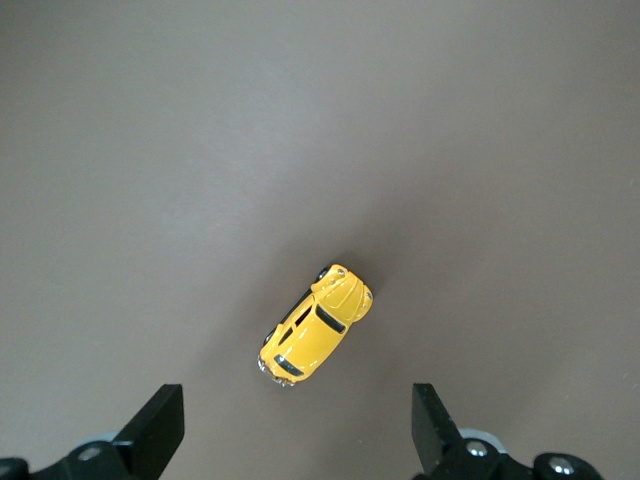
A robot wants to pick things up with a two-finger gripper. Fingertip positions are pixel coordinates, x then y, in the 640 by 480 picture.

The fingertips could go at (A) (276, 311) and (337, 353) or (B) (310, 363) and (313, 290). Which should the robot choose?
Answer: A

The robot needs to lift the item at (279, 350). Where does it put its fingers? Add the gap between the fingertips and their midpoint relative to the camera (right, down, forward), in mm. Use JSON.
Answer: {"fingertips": [[283, 303], [340, 350]], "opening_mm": 63, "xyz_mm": [-9, 69, 322]}

